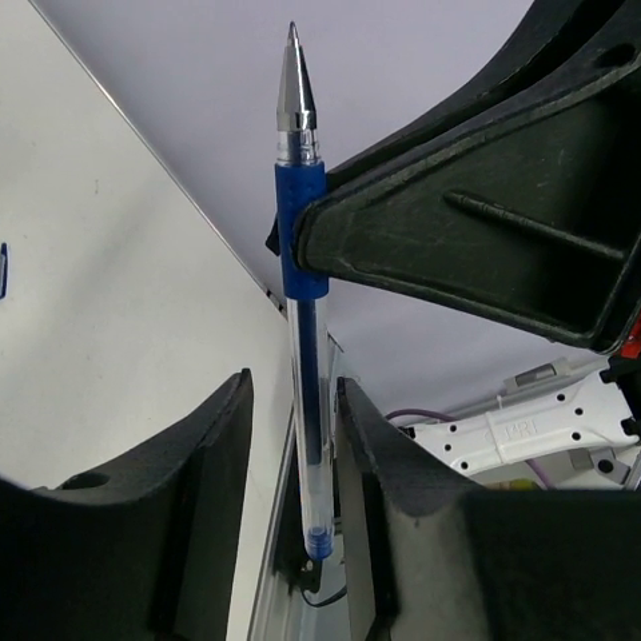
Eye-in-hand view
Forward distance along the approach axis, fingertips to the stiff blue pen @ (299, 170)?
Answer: 0.8 cm.
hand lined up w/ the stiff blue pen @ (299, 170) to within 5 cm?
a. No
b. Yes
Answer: a. No
